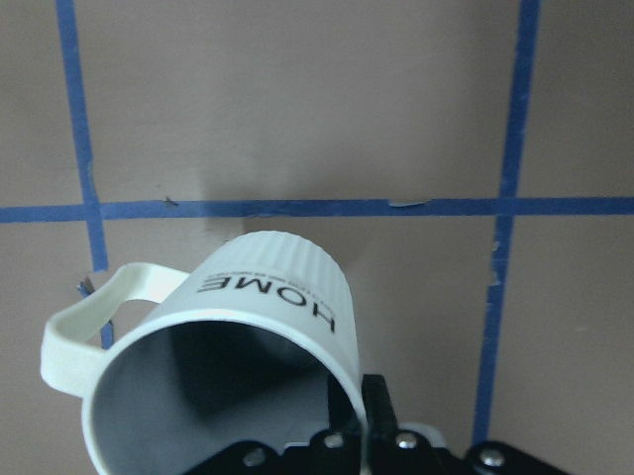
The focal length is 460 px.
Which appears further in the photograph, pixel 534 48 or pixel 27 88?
pixel 27 88

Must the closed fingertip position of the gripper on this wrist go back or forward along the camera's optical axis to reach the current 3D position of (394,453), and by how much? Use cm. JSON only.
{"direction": "back", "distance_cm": 5.2}

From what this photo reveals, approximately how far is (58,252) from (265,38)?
7.14 inches

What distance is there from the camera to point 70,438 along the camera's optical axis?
322 mm

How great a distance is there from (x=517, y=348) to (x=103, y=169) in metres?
0.27

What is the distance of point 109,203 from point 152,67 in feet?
0.27

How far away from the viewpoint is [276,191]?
264 millimetres

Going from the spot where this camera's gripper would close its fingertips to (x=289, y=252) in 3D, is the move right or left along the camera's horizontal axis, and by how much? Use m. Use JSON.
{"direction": "left", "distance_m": 0.024}

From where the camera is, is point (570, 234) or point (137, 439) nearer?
point (137, 439)

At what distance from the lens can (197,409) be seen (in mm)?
191

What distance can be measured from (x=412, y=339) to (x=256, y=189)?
13.1cm

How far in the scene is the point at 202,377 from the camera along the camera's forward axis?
0.677ft

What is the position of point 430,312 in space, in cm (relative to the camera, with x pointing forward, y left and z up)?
(27.6, -6.6, -4.4)

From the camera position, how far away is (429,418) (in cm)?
29.5

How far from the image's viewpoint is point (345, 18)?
0.778ft

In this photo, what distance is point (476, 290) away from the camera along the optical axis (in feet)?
0.89

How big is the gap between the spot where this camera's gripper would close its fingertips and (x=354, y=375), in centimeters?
3.1

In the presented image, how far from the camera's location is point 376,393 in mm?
142

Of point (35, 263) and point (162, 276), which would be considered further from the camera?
point (35, 263)

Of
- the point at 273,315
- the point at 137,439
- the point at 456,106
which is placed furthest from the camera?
the point at 456,106

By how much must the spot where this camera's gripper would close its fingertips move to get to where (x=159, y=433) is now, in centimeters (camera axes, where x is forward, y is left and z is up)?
(0.7, 7.0, -1.3)

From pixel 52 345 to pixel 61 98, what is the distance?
167 mm

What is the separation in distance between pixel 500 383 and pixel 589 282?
0.08 m

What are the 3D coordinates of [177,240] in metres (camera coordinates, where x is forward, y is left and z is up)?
(0.277, 0.085, -0.001)

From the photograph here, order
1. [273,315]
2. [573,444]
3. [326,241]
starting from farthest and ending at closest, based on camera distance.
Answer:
[573,444]
[326,241]
[273,315]

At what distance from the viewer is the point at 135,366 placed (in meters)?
0.16

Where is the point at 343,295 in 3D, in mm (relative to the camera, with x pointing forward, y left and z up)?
(184, -9, -23)
